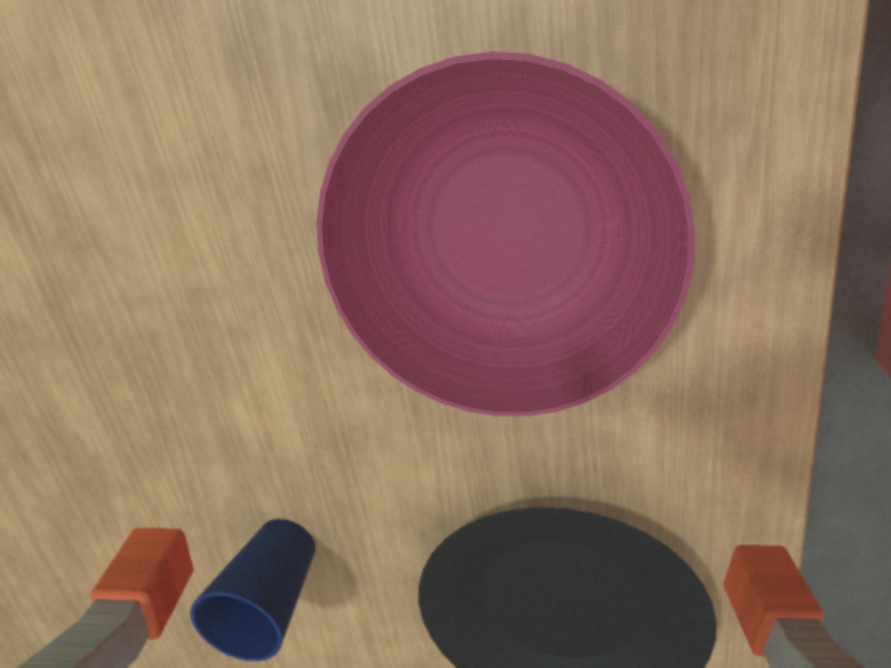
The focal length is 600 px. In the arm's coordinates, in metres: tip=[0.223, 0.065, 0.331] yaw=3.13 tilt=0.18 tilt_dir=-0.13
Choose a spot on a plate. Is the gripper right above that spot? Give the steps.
Plate: at (564, 595)
Going straight down, the gripper lands at: (544, 221)
Offset right in the image: about 0.038 m
Offset up in the image: about -0.285 m
Image right, in the arm's axes = (cos(yaw), sin(yaw)) = (cos(3.13), sin(3.13)) = (-1.000, 0.012)
Image up, in the arm's axes = (-sin(yaw), cos(yaw)) = (-0.012, -1.000)
Move = offset right * image right + offset up * image up = 0.038 * (-1.000, 0.012) + (-0.285) * (-0.012, -1.000) = (-0.035, 0.285) m
Goal = tip + move = (0.223, 0.065) + (-0.035, 0.285) = (0.188, 0.350) m
Length of the move = sqrt((-0.035)^2 + 0.285^2) = 0.287 m
Lined up (within 0.02 m)? 0.287 >= 0.02, so no
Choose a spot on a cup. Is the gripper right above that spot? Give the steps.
Cup: at (260, 585)
Going straight down, the gripper lands at: (544, 221)
Offset right in the image: about -0.169 m
Offset up in the image: about -0.254 m
Image right, in the arm's axes = (cos(yaw), sin(yaw)) = (cos(3.13), sin(3.13)) = (-1.000, 0.012)
Image up, in the arm's axes = (-sin(yaw), cos(yaw)) = (-0.012, -1.000)
Move = offset right * image right + offset up * image up = -0.169 * (-1.000, 0.012) + (-0.254) * (-0.012, -1.000) = (0.172, 0.252) m
Goal = tip + move = (0.223, 0.065) + (0.172, 0.252) = (0.395, 0.317) m
Length of the move = sqrt(0.172^2 + 0.252^2) = 0.305 m
Lined up (within 0.02 m)? 0.305 >= 0.02, so no
